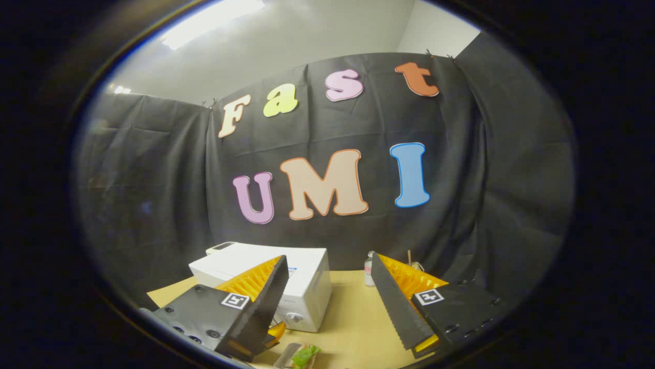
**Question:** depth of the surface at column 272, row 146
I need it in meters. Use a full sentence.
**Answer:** The estimated depth of the surface at column 272, row 146 from the camera is 0.775 m.

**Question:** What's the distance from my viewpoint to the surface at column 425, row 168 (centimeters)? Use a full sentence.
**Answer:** The camera sees the surface at column 425, row 168 at a depth of 59.8 cm.

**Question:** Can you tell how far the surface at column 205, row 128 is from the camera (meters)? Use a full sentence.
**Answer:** In camera coordinates, the surface at column 205, row 128 has a depth of 0.939 m.

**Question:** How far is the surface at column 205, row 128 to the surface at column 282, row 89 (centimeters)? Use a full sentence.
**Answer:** The Euclidean distance from the surface at column 205, row 128 to the surface at column 282, row 89 measures 68.8 cm.

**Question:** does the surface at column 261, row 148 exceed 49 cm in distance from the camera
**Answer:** Yes.

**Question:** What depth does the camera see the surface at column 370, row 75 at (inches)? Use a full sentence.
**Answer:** The surface at column 370, row 75 has a depth from the camera of 25.2 in.

